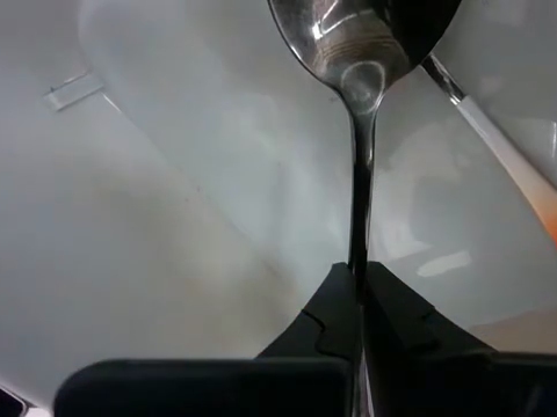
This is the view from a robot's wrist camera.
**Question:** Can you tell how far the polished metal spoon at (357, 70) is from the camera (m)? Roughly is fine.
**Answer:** The camera is 0.09 meters from the polished metal spoon at (357, 70).

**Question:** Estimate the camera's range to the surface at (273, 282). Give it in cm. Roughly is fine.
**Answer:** It's about 16 centimeters away.

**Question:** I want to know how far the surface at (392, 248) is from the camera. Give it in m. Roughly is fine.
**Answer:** That's 0.14 meters.

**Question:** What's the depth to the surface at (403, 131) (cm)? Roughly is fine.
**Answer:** Close to 11 centimeters.

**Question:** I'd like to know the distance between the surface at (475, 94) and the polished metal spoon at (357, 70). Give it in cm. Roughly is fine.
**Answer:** Looks like 4 centimeters.

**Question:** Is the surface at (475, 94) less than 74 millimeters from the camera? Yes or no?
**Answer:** No

